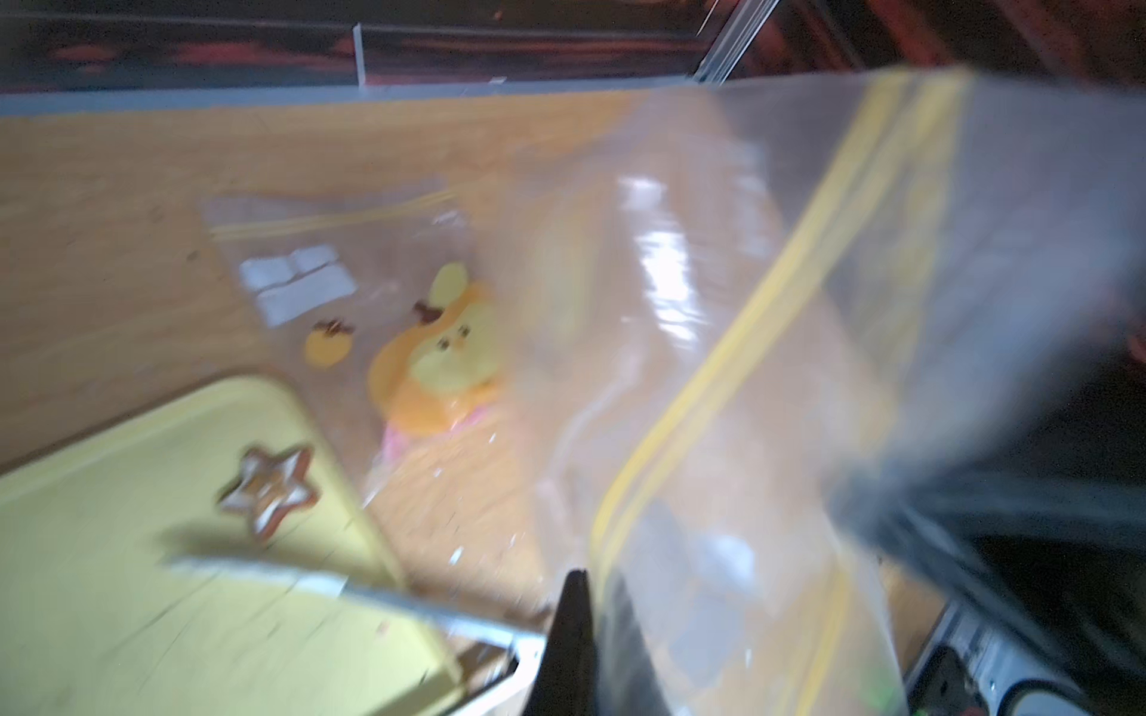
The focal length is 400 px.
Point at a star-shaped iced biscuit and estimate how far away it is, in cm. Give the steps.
Position in the image: (272, 488)
Opposite edges: (242, 458), (300, 508)
Apparent size = √((300 - 242)² + (508 - 458)²) = 77 px
Physical size ≈ 4.7 cm
Distance from the camera = focal length × physical size / apparent size = 400 × 4.7 / 77 = 24.4 cm
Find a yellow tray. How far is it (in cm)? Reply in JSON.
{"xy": [125, 637], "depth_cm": 21.4}
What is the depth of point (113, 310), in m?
0.26
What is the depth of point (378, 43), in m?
0.37
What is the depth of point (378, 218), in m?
0.34
